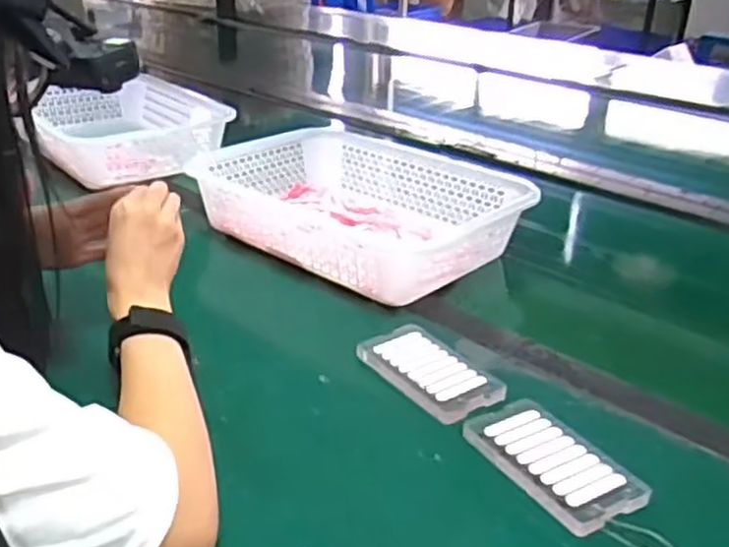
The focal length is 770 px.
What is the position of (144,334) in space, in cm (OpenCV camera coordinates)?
(-16.3, 4.5, 55.9)

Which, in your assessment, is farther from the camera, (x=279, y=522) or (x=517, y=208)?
(x=517, y=208)

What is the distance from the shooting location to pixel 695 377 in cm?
169.9

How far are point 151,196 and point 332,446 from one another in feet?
0.827

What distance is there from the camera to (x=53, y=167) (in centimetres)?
109.0

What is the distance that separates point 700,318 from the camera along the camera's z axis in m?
1.612

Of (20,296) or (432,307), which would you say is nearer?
(20,296)

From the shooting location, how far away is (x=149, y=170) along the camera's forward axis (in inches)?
43.73

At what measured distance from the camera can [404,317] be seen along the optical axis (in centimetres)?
80.2

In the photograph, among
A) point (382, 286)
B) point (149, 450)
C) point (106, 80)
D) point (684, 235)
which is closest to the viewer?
point (149, 450)

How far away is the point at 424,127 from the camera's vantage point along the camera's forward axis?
1497 millimetres

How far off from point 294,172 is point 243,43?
5.819ft

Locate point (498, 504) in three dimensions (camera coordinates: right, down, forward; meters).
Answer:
(0.093, 0.163, 0.556)

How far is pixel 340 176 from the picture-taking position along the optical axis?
1.065m

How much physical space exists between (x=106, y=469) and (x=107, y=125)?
1.093 m

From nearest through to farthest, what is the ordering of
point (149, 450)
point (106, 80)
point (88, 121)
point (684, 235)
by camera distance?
1. point (149, 450)
2. point (106, 80)
3. point (88, 121)
4. point (684, 235)

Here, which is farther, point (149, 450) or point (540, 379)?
point (540, 379)

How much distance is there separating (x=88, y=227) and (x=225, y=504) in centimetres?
29.4

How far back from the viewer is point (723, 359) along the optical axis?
1597mm

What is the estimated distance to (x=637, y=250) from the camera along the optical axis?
1.706 metres

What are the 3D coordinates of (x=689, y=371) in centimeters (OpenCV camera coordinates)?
(68.1, 20.8, 171.2)

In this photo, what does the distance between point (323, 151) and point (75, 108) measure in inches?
22.64

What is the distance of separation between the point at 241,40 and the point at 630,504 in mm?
2428
